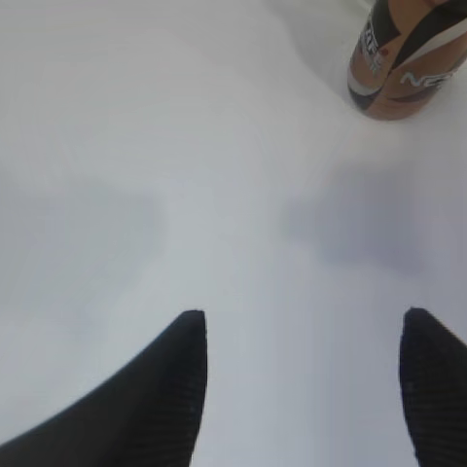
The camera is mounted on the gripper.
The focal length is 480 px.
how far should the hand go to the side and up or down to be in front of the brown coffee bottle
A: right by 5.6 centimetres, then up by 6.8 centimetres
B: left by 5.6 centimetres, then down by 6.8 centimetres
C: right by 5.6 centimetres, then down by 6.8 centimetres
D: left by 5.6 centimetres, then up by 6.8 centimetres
A: right by 5.6 centimetres, then up by 6.8 centimetres

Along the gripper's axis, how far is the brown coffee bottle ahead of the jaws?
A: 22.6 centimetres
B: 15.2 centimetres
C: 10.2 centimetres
B: 15.2 centimetres

